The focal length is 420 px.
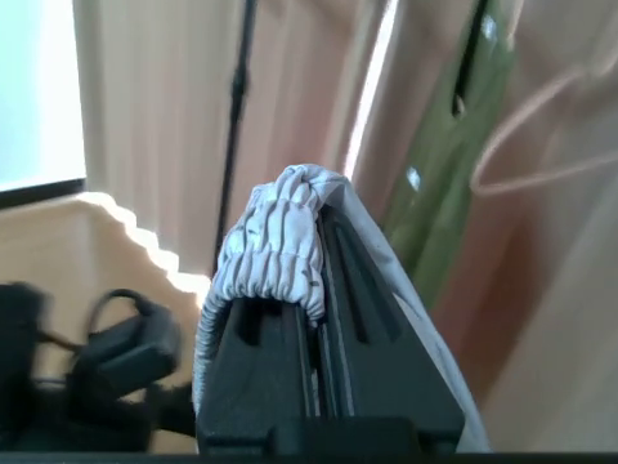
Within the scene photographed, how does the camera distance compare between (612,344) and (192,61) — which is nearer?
(612,344)

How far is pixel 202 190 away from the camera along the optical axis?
3.623 feet

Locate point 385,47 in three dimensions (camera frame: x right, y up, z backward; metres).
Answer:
(0.119, 0.288, -0.659)

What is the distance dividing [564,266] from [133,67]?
1.091 m

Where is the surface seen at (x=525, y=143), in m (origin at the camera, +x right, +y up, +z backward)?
(0.291, 0.119, -0.583)

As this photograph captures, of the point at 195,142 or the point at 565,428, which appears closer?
the point at 565,428

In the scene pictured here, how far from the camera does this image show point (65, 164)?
65.63 inches

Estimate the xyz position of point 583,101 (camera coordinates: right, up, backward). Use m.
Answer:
(0.329, 0.157, -0.525)

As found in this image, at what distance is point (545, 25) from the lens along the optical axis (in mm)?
522

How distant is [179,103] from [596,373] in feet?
3.268

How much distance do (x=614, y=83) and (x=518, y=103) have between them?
0.102 m

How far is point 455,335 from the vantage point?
0.745 meters

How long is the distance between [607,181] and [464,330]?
318mm

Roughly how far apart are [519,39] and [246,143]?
1.809 ft

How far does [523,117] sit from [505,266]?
218 millimetres

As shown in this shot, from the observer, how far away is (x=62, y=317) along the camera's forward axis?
121.9 cm

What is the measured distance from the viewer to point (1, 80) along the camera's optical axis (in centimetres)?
136.5

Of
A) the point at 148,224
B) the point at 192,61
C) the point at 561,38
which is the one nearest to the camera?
the point at 561,38

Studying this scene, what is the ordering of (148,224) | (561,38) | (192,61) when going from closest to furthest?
1. (561,38)
2. (192,61)
3. (148,224)

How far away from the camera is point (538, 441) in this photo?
711 mm

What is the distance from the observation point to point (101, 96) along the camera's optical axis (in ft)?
4.129

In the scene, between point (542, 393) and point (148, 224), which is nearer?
point (542, 393)

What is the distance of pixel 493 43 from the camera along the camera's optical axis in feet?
1.807
